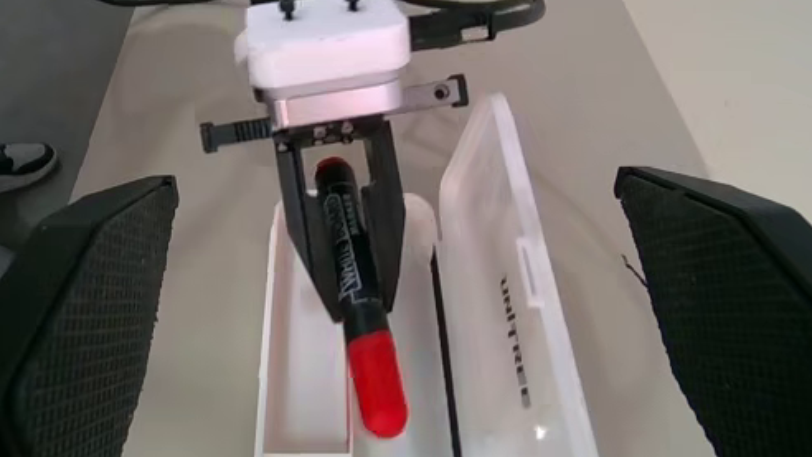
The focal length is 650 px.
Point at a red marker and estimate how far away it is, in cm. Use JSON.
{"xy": [370, 342], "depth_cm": 20.9}
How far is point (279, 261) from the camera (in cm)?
31.6
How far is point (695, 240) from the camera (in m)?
0.081
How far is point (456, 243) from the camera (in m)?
0.320
